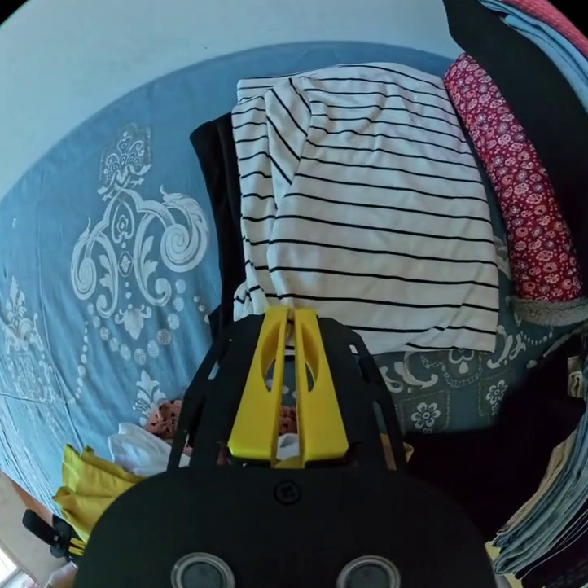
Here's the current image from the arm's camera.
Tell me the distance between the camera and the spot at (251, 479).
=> 43mm
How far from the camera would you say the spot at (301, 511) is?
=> 37mm
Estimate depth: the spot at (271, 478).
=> 44mm
